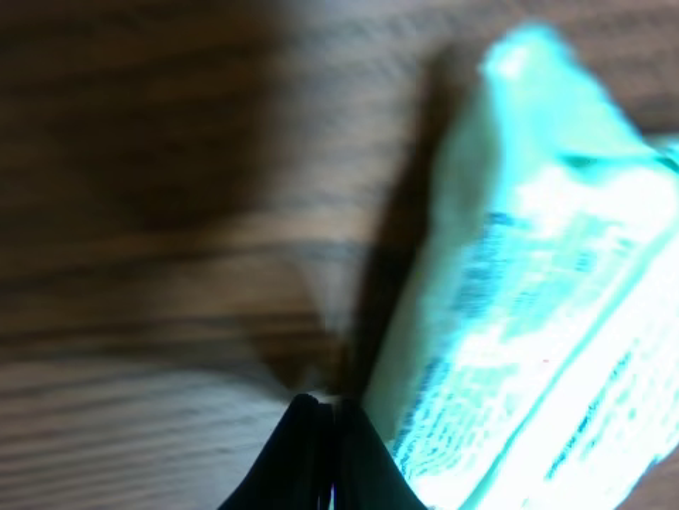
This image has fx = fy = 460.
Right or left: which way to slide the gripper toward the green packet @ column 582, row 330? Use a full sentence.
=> With the gripper as reference, the green packet @ column 582, row 330 sits to the right.
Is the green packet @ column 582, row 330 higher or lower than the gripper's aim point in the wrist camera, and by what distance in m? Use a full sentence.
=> In the tool frame, the up-or-down offset from the tool line to the green packet @ column 582, row 330 is 0.019 m up.
